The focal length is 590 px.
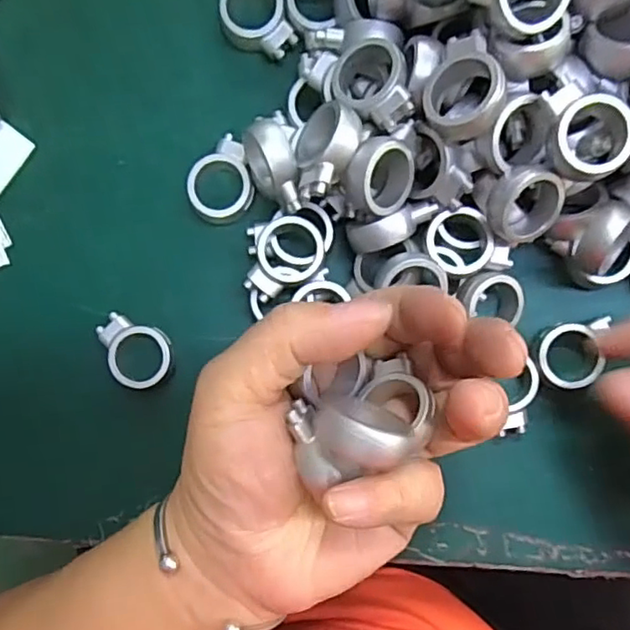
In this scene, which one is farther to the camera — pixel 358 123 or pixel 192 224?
pixel 192 224

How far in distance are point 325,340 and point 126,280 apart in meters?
0.120

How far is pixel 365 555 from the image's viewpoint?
0.581 feet

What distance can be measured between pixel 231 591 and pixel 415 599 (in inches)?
6.66

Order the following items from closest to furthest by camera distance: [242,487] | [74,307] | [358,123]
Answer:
[242,487]
[358,123]
[74,307]

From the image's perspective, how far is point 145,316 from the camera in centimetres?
24.4

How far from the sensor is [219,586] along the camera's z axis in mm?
177

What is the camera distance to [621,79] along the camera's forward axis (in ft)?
0.730

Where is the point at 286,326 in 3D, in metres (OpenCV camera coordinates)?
(-0.009, 0.004, 0.164)

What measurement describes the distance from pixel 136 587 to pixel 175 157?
0.171 m

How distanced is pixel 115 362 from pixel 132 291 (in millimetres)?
31

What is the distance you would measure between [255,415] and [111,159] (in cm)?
14.5

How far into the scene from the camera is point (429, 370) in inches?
7.63

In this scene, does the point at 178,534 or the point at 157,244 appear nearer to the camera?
the point at 178,534

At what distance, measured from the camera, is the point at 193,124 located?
0.259m

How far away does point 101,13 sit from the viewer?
0.861 ft

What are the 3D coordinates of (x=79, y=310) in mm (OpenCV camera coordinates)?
(-100, 0, 247)

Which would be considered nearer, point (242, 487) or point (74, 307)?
point (242, 487)

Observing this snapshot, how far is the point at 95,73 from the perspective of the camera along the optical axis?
25.9 cm

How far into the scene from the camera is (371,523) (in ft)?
0.512

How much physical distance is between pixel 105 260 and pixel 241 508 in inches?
5.18

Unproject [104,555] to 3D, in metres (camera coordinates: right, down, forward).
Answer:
(-0.074, 0.084, 0.191)

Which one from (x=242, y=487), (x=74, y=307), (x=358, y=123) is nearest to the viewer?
(x=242, y=487)
